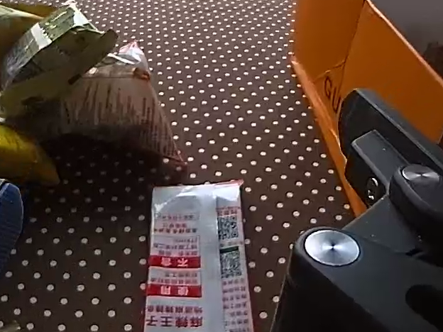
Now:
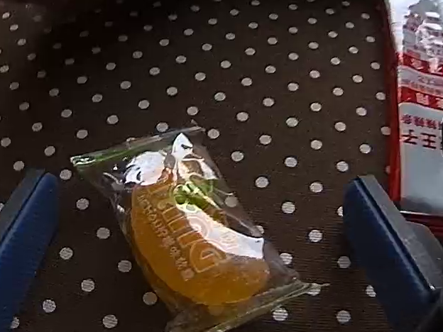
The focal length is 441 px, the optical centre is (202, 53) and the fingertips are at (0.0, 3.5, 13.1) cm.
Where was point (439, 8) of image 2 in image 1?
[195, 204]
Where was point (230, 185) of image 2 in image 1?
out of view
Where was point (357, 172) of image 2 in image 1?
out of view
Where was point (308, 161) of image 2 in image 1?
out of view
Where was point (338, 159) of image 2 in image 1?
out of view
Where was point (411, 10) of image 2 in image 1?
[170, 212]
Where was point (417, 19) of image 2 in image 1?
[174, 220]
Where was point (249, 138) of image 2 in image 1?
[51, 327]
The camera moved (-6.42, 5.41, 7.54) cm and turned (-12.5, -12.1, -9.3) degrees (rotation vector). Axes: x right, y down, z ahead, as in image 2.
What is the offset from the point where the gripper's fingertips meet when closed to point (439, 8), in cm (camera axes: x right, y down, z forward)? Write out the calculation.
Match in image 1: (195, 204)
Lens distortion: too large to triangulate
Estimated depth: about 16.9 cm
Right of the camera: about 10.2 cm
Down from the camera: about -1.9 cm
From the fingertips = (right, down, depth) - fingertips = (10.2, -1.9, 16.9) - (0.0, 3.5, 13.1) = (10.2, -5.4, 3.8) cm
Between the fingers? no
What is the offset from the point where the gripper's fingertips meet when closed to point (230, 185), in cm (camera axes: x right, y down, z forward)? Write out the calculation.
Match in image 1: out of view, so can't triangulate
Estimated depth: about 12.4 cm
Right of the camera = (x - centre x) * depth / focal length = (230 - 202) * 12.4 / 441 = 0.8 cm
Down from the camera = (y - centre y) * depth / focal length = (185 - 53) * 12.4 / 441 = 3.7 cm
From the fingertips = (right, down, depth) - fingertips = (0.8, 3.7, 12.4) - (0.0, 3.5, 13.1) = (0.8, 0.2, -0.7) cm
Between the fingers? yes
